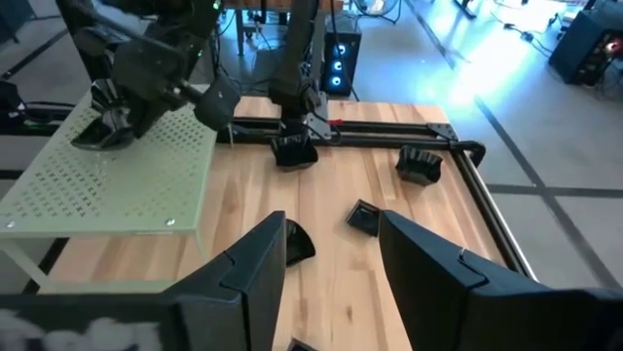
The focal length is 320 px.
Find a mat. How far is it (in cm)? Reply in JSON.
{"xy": [116, 185], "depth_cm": 39.7}
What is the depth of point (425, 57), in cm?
311.7
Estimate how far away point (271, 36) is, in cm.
301.3
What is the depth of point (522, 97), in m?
2.672
